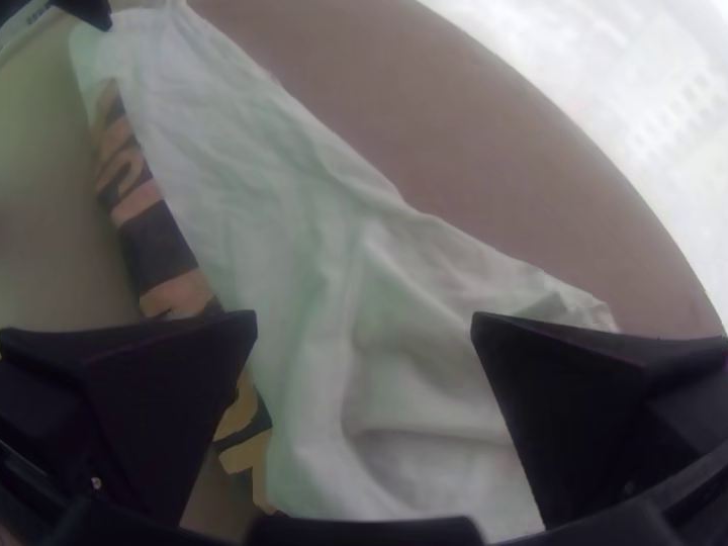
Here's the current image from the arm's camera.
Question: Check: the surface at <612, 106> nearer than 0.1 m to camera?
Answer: No

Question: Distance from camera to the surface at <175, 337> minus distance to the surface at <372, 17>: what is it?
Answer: My estimate is -0.225 m.

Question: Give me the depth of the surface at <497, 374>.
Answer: 0.090 m.

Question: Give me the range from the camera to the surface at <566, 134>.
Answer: Close to 0.267 m.

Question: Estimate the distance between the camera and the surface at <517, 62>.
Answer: Roughly 0.291 m.

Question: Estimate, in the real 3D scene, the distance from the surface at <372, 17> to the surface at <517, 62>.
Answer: 0.162 m

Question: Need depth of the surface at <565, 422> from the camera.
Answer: Looks like 0.060 m.

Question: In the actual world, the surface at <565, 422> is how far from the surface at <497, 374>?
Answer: Around 0.031 m.

